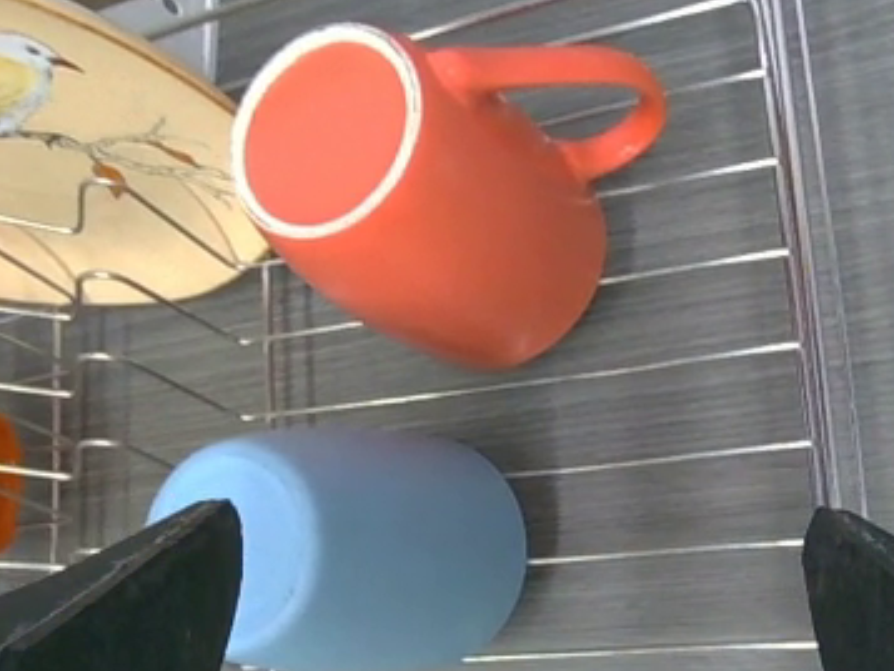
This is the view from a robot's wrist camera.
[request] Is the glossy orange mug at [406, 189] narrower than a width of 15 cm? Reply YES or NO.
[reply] YES
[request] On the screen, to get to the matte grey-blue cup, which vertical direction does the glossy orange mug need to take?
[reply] down
